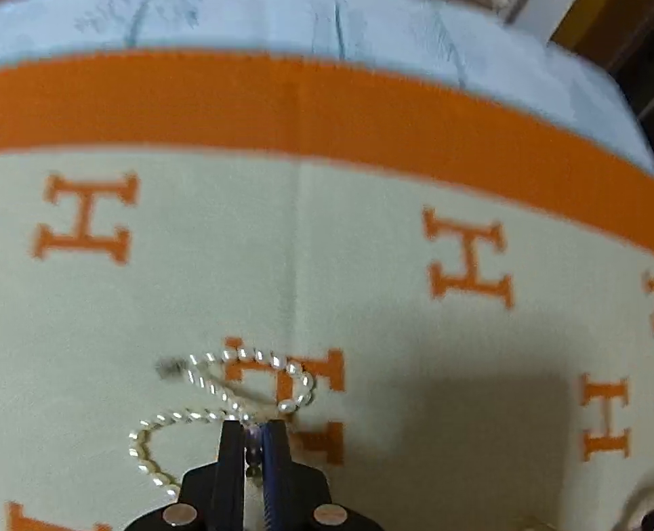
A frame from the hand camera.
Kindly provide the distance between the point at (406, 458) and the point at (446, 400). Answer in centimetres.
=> 2.8
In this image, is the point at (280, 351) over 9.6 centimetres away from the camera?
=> yes
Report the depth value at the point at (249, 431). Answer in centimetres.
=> 13.1
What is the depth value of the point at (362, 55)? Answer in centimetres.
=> 22.7
